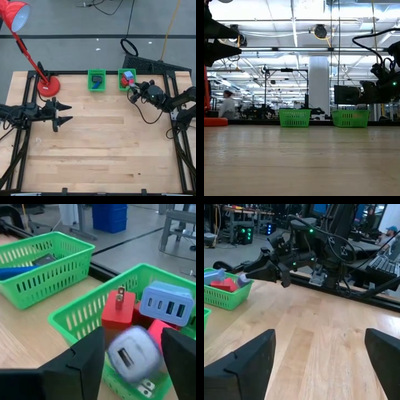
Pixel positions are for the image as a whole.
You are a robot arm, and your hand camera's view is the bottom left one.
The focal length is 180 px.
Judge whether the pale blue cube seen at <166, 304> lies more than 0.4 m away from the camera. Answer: No.
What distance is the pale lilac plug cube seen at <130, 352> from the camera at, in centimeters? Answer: 12.1 cm.
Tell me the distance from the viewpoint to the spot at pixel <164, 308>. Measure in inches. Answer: 6.3 in.
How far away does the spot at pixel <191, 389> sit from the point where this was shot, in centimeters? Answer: 6.8 cm.
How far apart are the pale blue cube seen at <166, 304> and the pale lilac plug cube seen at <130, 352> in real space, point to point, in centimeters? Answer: 6.4 cm.
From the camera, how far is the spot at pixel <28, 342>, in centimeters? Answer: 22.0 cm.
